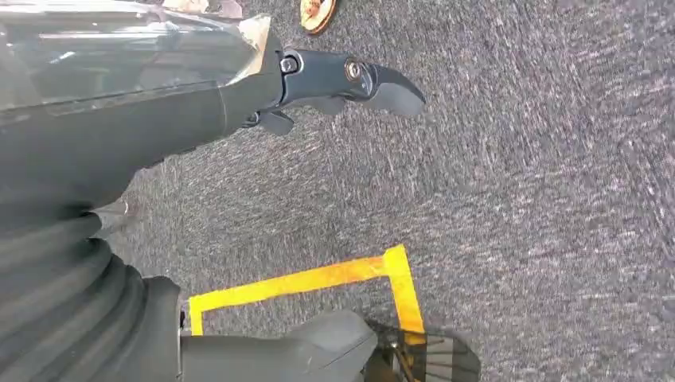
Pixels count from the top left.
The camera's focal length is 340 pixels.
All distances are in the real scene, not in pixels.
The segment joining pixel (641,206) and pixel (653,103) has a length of 4.4 inches.
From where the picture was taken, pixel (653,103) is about 14.3 inches away.
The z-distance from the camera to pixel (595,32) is 15.4 inches.
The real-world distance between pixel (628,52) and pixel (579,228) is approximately 7.9 inches.
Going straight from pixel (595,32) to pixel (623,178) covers 6.8 inches.
